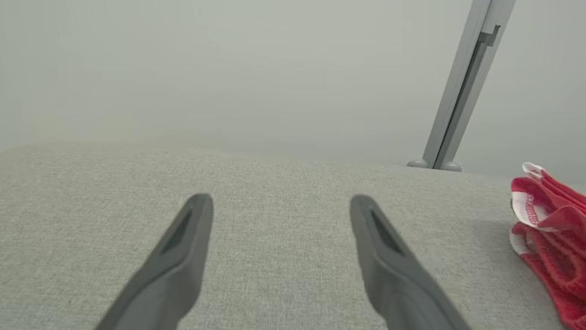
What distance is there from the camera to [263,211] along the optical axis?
1.041ft

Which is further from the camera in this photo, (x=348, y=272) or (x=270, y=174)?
(x=270, y=174)

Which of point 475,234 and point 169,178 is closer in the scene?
point 475,234

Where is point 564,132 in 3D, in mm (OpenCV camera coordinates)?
(532, -65, 707)

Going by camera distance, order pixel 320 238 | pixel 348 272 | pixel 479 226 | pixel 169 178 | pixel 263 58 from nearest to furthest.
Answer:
pixel 348 272, pixel 320 238, pixel 479 226, pixel 169 178, pixel 263 58

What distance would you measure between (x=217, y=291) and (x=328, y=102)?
20.65 inches

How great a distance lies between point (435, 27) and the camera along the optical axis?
632mm

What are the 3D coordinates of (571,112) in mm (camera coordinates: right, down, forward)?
(531, -100, 688)

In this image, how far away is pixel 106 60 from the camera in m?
0.691

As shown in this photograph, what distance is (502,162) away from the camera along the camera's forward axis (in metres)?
0.747

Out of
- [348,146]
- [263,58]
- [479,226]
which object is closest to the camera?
[479,226]

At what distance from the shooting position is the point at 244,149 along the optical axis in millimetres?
758

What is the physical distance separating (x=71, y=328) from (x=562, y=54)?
2.625ft

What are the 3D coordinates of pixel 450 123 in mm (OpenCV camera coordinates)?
(310, -84, 721)

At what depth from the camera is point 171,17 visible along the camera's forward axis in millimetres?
648

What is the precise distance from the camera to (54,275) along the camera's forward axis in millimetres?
237

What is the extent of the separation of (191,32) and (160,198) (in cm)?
43.3

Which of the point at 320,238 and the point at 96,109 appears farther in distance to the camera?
the point at 96,109

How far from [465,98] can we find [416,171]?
0.354 m

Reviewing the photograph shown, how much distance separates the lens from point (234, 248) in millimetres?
272

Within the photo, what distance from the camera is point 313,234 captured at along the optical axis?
0.294 m

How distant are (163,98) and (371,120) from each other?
0.410 meters

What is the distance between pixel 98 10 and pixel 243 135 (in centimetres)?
33.9
